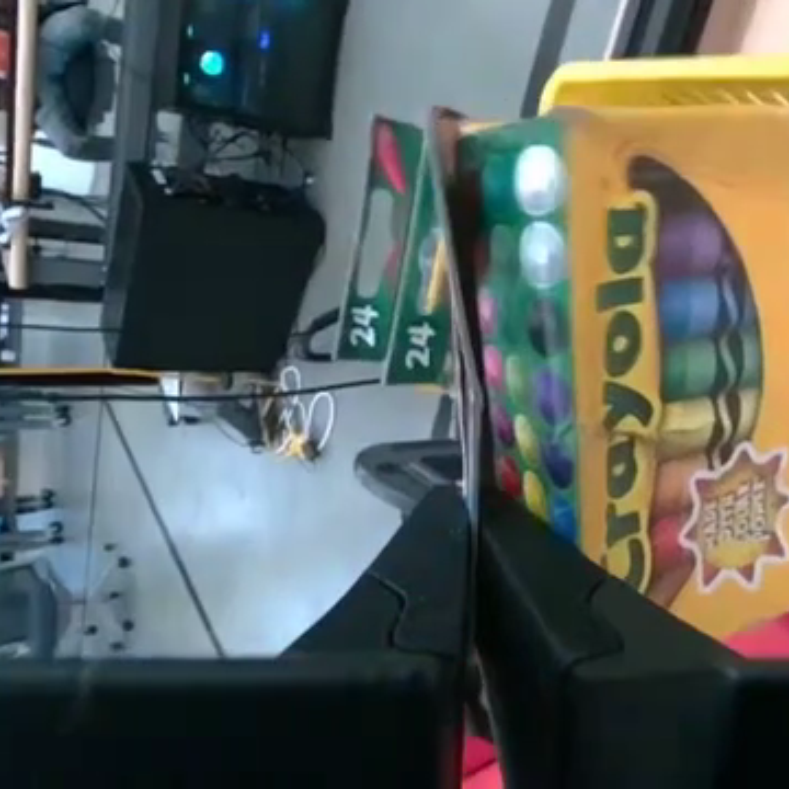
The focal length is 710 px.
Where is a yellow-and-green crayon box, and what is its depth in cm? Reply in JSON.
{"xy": [783, 277], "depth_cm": 10.3}
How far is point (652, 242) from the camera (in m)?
0.097
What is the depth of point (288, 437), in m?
2.397
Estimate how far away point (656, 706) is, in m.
0.043
